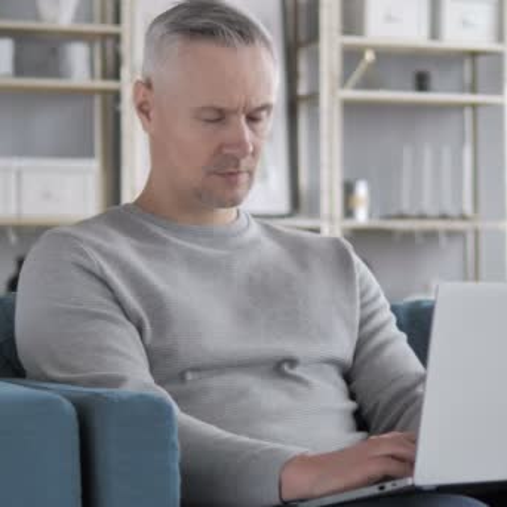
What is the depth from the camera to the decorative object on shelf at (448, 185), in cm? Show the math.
Edges: (448, 145), (447, 216)
Physical span across the line of sight: about 26.6 cm
Apparent span = sqrt((448 - 447)^2 + (216 - 145)^2) = 71 px
Focal length: about 1370 px
Depth = focal length * physical span / apparent span = 1370 * 26.6 / 71 = 513.3 cm
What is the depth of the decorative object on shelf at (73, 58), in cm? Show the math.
Edges: (75, 41), (75, 80)
Physical span across the line of sight: about 12.5 cm
Apparent span = 80 - 41 = 39 px
Depth = focal length * physical span / apparent span = 1370 * 12.5 / 39 = 439.1 cm
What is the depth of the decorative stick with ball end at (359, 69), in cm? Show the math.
Edges: (373, 49), (348, 89)
Physical span across the line of sight: about 16.4 cm
Apparent span = sqrt((373 - 348)^2 + (89 - 49)^2) = 47 px
Depth = focal length * physical span / apparent span = 1370 * 16.4 / 47 = 478.0 cm
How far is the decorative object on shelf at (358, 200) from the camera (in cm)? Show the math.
Edges: (357, 178), (357, 221)
Physical span across the line of sight: about 14.5 cm
Apparent span = 221 - 178 = 43 px
Depth = focal length * physical span / apparent span = 1370 * 14.5 / 43 = 462.0 cm
